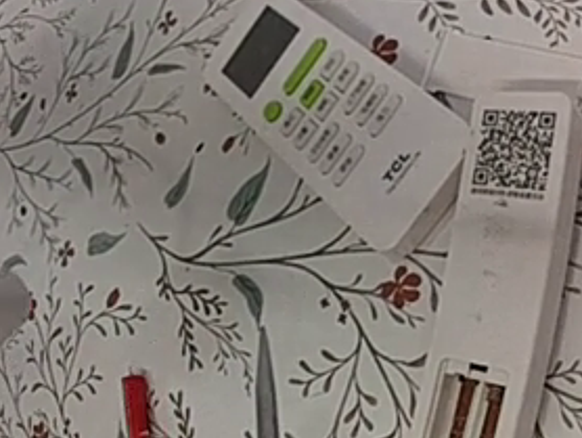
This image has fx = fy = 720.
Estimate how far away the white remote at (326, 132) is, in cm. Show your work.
Actual size: about 5.4 cm
Endpoints: (294, 171), (384, 63)
Apparent size = sqrt((384 - 294)^2 + (171 - 63)^2) = 141 px
Depth = focal length * actual size / apparent size = 720 * 5.4 / 141 = 27.6 cm
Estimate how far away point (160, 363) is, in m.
0.32
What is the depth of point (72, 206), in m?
0.40
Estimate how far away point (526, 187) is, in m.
0.21
